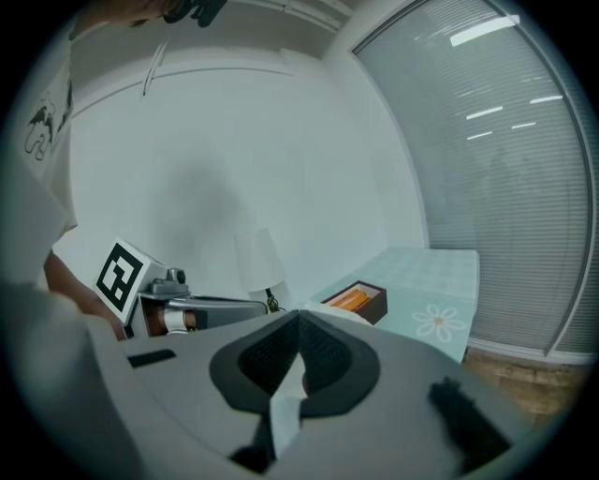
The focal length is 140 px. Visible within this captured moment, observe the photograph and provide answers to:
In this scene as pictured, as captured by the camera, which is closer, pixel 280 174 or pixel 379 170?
pixel 280 174

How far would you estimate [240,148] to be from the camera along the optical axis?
0.516 metres

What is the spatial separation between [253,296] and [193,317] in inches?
18.14

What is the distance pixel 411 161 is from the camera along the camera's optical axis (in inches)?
26.07

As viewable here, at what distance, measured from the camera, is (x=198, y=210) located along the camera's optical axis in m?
0.452

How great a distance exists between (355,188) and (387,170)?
289mm

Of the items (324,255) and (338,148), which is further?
(338,148)

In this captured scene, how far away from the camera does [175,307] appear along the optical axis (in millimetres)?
101

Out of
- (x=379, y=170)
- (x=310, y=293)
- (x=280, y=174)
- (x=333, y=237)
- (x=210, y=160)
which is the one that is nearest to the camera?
(x=210, y=160)

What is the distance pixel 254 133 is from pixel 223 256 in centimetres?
55.1

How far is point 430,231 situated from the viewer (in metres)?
0.689

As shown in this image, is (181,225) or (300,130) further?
(300,130)

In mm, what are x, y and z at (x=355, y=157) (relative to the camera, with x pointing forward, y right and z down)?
(823, 360, -529)

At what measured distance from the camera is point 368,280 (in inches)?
24.99

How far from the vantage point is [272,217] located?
57.9 centimetres

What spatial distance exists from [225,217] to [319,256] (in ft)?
1.488

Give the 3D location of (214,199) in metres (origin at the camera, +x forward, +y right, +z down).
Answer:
(0.477, -0.323, -0.148)

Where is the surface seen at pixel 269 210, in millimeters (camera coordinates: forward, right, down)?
(571, -130, -116)

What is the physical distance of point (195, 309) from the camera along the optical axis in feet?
0.350

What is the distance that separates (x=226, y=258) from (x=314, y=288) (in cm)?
42.7

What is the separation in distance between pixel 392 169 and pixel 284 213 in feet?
2.523

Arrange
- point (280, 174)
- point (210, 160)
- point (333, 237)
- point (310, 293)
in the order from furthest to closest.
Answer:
point (333, 237), point (310, 293), point (280, 174), point (210, 160)

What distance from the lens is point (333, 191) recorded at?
2.387 ft
